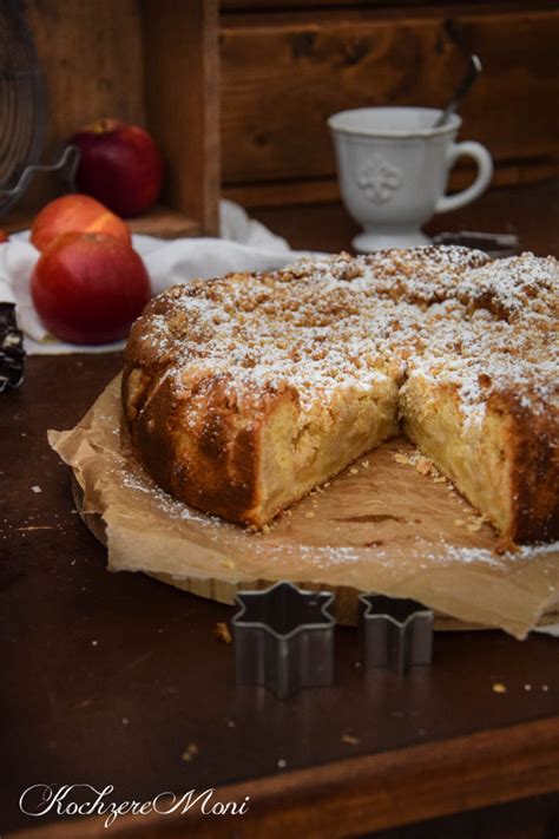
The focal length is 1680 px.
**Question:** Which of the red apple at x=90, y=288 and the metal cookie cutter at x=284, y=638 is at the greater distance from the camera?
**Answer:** The red apple is further away.

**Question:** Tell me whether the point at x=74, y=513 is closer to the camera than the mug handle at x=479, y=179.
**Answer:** yes

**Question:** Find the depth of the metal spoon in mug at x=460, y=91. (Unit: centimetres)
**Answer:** It's 119.9 centimetres away.

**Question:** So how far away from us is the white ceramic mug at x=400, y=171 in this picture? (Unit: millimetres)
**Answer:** Roughly 1168 millimetres.

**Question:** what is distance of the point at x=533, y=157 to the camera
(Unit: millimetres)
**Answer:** That's 1401 millimetres.

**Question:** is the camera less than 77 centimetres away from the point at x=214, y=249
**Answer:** no

